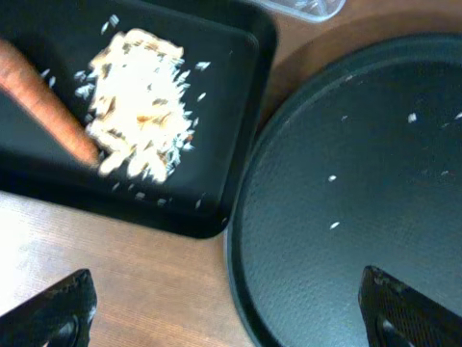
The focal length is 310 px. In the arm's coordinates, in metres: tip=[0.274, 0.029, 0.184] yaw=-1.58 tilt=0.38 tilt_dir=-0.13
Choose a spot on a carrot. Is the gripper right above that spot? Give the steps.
Carrot: at (3, 64)
Going straight down, the gripper lands at: (219, 194)
Error right in the image ≈ -0.164 m
Error up in the image ≈ 0.103 m
Image right, in the arm's axes = (cos(yaw), sin(yaw)) = (cos(-1.58), sin(-1.58)) = (-0.009, -1.000)
Image up, in the arm's axes = (-sin(yaw), cos(yaw)) = (1.000, -0.009)
Move = error right * image right + error up * image up = -0.164 * (-0.009, -1.000) + 0.103 * (1.000, -0.009) = (0.104, 0.163) m
Target = tip + move = (0.274, 0.029) + (0.104, 0.163) = (0.378, 0.192) m
Length of the move = sqrt(0.104^2 + 0.163^2) = 0.193 m
Lined up (within 0.02 m)? 0.193 >= 0.02, so no
